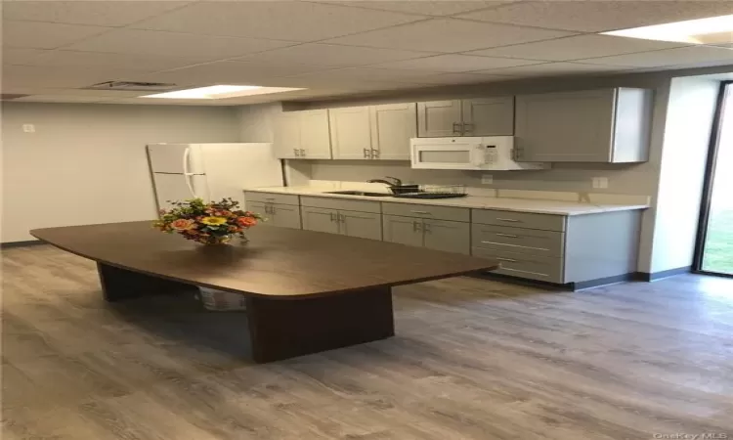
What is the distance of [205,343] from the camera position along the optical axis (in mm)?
4070

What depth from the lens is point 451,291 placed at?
527 cm

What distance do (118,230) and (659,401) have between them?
4.29 m

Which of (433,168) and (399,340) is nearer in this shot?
(399,340)

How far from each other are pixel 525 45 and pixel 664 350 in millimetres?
2053

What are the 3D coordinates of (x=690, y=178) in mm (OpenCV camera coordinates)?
(2945, -378, 5438)

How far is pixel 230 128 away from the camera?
9.34 metres

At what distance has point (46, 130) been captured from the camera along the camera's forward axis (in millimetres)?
7902

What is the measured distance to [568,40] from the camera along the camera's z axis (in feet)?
11.0

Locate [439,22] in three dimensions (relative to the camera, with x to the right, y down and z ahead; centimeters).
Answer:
(34, -93, 280)

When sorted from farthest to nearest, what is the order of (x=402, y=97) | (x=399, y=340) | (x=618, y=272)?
(x=402, y=97) > (x=618, y=272) > (x=399, y=340)

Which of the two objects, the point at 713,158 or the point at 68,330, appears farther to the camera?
the point at 713,158

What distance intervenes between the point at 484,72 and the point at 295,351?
2.74m

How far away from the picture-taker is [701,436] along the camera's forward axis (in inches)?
104

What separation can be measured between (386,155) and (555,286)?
2.50 metres

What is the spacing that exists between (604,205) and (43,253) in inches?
258

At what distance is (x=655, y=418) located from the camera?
2.81m

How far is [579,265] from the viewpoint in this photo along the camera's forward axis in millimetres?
5078

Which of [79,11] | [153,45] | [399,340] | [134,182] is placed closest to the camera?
[79,11]

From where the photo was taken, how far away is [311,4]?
240 cm

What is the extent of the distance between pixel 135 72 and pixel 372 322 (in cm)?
257

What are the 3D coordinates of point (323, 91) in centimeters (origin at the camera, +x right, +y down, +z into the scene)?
(-48, -142, 662)
